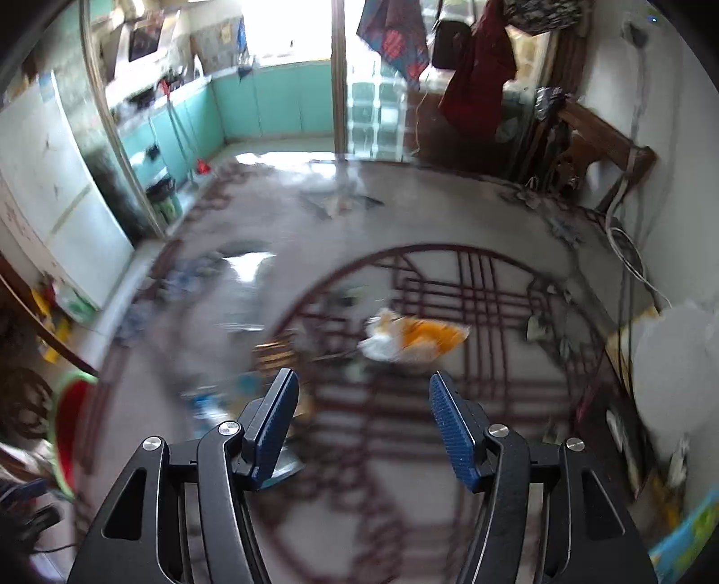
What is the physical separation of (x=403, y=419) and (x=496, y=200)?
0.38 metres

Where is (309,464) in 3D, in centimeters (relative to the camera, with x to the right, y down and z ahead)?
(-4.2, 13.4, 20.0)

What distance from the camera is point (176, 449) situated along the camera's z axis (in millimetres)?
64

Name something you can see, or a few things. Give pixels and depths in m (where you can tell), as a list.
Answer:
- tabletop (450,216): 0.370 m
- white refrigerator (54,216)

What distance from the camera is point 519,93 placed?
24.10 inches

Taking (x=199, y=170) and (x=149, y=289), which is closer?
(x=149, y=289)

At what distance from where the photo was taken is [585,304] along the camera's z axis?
28.8 cm

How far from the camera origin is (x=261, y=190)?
40.4 centimetres

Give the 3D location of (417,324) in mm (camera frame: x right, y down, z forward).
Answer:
(49, 18, 234)

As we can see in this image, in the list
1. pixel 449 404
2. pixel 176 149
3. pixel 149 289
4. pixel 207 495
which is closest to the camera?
pixel 207 495

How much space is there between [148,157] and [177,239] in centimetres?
177.4

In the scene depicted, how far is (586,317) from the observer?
0.28 m

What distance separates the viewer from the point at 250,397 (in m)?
0.21

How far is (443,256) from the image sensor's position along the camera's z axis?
32.5 centimetres

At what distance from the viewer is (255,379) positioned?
8.54 inches

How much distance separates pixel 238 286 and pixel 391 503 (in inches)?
10.78

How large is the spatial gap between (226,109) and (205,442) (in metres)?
2.83

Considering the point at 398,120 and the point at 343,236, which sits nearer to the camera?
the point at 343,236
